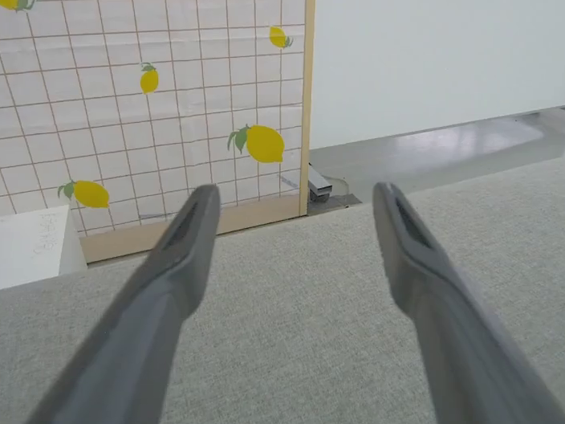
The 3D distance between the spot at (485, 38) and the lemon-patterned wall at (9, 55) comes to 115.5 centimeters.
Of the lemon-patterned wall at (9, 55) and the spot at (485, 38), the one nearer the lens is the lemon-patterned wall at (9, 55).
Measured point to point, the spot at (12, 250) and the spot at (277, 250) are 52.1 centimeters apart.
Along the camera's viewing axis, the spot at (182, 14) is 60.0 centimeters out.
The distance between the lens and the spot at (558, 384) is 18.3 centimeters.
